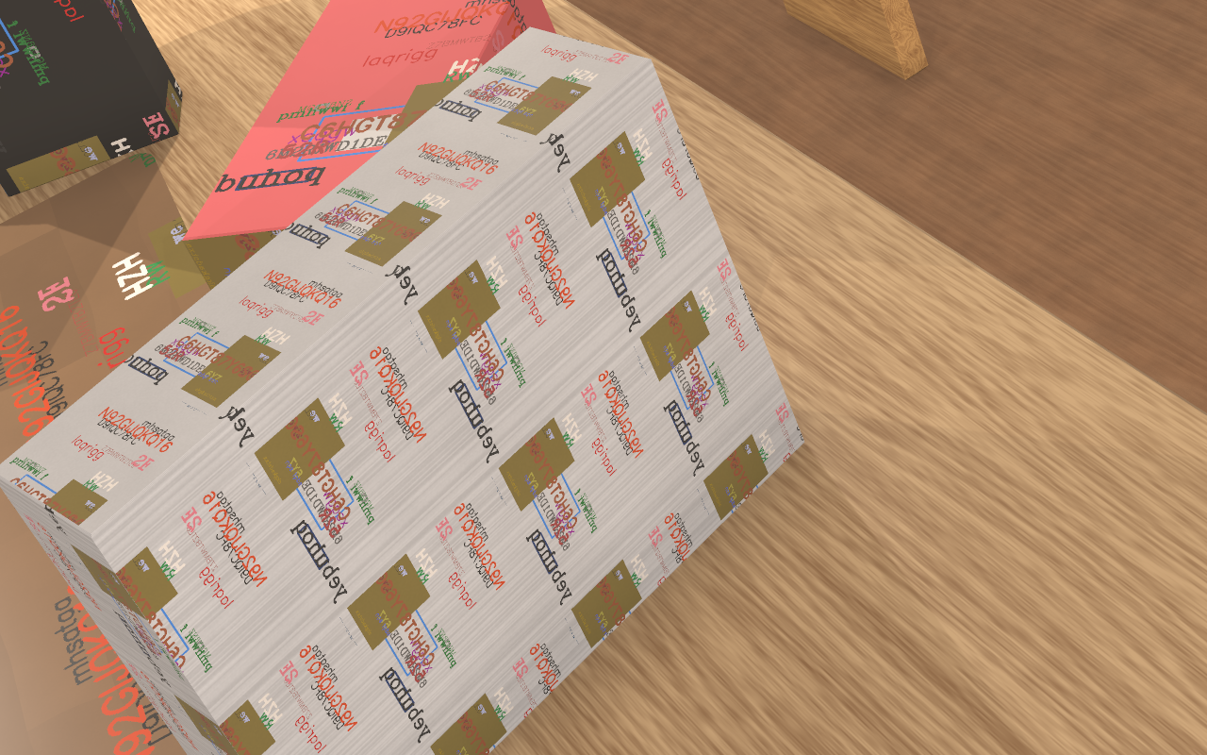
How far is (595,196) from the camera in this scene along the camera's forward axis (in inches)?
28.23

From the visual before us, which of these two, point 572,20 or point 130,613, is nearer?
point 130,613

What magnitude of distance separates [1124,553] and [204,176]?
0.537 m

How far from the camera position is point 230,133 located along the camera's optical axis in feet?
3.700

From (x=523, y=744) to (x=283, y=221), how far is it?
0.266 m

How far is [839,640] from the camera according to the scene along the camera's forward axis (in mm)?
739

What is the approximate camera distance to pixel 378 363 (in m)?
0.679

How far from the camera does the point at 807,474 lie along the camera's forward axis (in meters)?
0.802

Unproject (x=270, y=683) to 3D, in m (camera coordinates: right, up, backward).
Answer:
(-0.097, -0.089, -0.685)

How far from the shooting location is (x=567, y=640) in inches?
30.03

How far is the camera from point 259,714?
686 mm

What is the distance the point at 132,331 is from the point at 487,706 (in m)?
0.346

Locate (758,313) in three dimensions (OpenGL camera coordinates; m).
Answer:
(0.058, 0.024, -0.878)

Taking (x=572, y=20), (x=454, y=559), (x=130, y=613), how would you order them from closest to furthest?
(x=130, y=613), (x=454, y=559), (x=572, y=20)

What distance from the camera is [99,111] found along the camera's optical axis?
1133mm

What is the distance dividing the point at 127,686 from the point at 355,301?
23.9cm

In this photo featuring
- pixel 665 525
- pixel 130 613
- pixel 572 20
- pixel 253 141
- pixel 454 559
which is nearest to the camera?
pixel 130 613

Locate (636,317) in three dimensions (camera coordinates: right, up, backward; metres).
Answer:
(0.011, 0.019, -0.743)

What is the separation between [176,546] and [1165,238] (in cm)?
169.4

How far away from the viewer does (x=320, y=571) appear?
0.686 meters

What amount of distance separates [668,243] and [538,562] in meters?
0.109

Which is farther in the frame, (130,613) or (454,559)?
(454,559)
